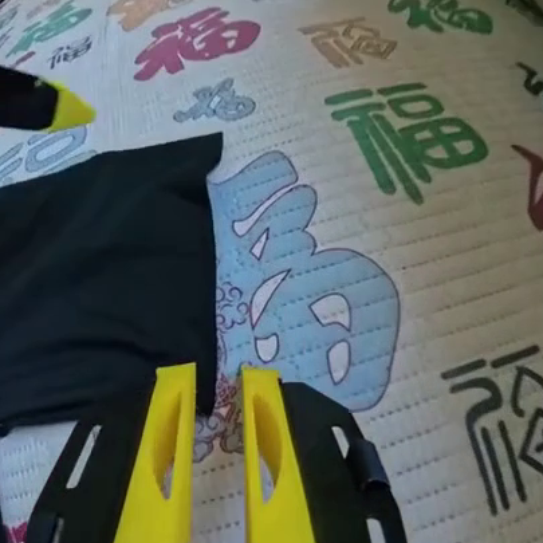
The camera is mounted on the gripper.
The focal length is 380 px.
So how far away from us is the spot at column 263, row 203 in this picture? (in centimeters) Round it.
20 cm.
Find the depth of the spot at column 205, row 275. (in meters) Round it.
I'd estimate 0.19 m.
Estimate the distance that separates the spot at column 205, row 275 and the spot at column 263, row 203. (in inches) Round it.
The distance is about 2 in.
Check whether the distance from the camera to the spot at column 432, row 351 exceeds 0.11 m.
Yes
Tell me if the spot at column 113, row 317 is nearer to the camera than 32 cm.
Yes
